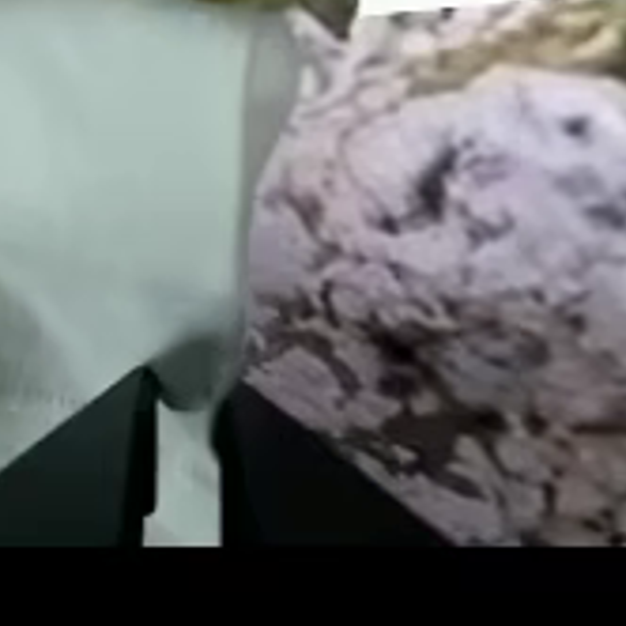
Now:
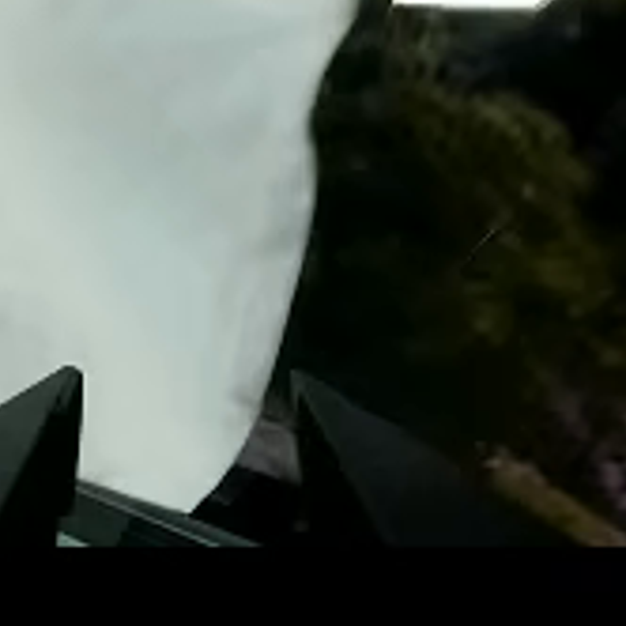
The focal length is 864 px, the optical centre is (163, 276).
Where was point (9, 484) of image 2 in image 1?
on the gripper
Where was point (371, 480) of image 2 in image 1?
on the gripper
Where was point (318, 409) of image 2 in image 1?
on the gripper
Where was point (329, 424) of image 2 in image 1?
on the gripper
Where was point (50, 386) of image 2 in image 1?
on the gripper
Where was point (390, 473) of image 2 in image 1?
on the gripper
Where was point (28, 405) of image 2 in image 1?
on the gripper
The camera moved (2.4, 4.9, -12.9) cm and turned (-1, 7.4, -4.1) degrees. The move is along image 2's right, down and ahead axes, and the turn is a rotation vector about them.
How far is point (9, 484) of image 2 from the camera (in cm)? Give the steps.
Same point in image 1: it moves with the camera, so can't triangulate
Depth ≈ 11.6 cm
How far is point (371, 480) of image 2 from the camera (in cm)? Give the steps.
Same point in image 1: it moves with the camera, so can't triangulate
Depth ≈ 11.8 cm
